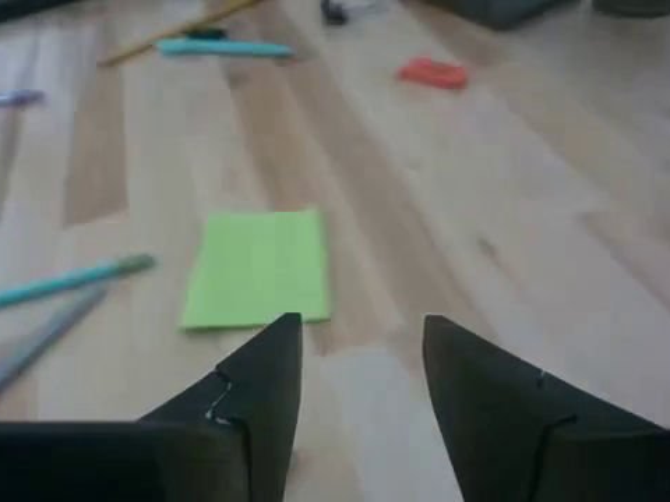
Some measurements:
the sticky note at <260, 269> depth value - 24.6cm.
the spot at pixel <536, 466> depth - 6.2cm.
deeper object, the spot at pixel <324, 53> vs the spot at pixel <478, 326> - The spot at pixel <324, 53>.
the spot at pixel <277, 251> observed depth - 25.3cm.
